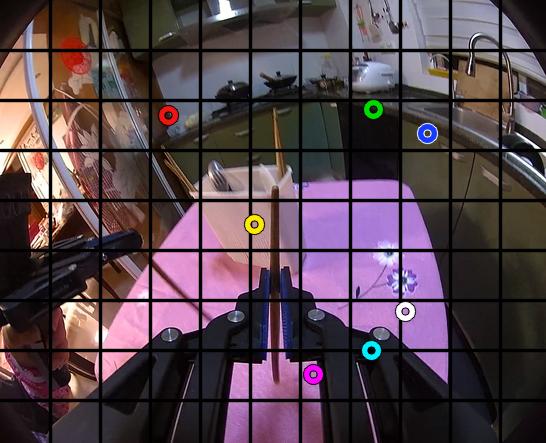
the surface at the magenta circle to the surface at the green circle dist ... 1073 millimetres
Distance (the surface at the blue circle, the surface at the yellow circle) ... 745 millimetres
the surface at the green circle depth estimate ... 829 millimetres
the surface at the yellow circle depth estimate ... 271 millimetres
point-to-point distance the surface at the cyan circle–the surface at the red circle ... 2218 millimetres
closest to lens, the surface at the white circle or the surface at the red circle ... the surface at the white circle
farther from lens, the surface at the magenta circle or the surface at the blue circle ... the surface at the blue circle
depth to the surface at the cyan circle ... 62 millimetres
